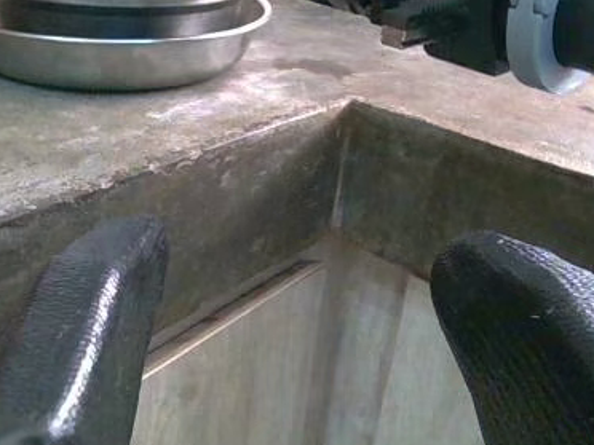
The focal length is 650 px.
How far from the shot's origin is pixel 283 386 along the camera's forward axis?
377 mm

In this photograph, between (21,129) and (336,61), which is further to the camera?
(336,61)

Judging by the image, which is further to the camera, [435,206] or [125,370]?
[435,206]

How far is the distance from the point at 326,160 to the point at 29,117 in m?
0.14

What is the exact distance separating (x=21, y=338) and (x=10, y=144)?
0.616 feet

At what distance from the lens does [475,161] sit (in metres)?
0.28

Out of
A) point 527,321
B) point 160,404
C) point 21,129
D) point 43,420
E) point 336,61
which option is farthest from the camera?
point 336,61

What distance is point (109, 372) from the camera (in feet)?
0.22

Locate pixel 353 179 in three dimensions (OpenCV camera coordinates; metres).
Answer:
(0.028, -0.022, 0.326)

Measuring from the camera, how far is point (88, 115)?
263mm

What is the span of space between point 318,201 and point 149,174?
0.382 ft

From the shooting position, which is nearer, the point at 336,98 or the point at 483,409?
the point at 483,409

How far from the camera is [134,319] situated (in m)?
0.08

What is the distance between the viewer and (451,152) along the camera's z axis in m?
0.29

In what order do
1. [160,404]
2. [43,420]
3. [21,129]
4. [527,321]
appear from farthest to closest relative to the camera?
[160,404], [21,129], [527,321], [43,420]

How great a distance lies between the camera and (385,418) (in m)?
0.41

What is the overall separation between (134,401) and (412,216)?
9.62 inches

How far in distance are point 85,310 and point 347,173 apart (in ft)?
0.87

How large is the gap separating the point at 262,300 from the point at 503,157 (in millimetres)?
131

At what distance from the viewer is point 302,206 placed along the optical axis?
1.032 feet

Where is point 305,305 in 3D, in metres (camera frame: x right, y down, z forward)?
(0.005, 0.045, 0.359)

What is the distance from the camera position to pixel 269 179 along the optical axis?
0.28 meters

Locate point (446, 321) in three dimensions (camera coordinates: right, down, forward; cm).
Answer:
(2.3, 1.5, 10.1)
